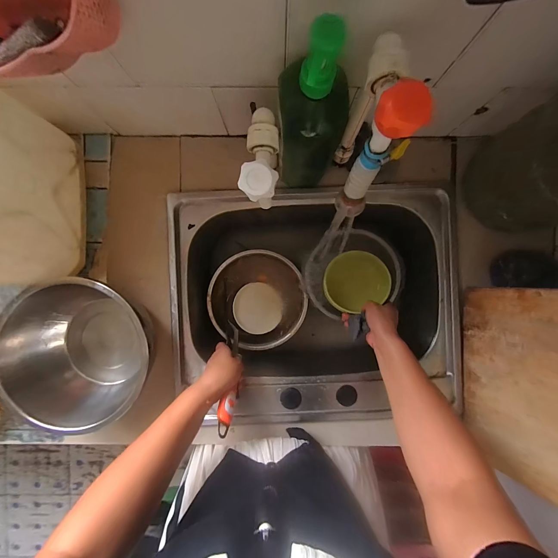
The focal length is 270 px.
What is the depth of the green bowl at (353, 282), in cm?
55.8
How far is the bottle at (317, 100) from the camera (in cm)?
35.6
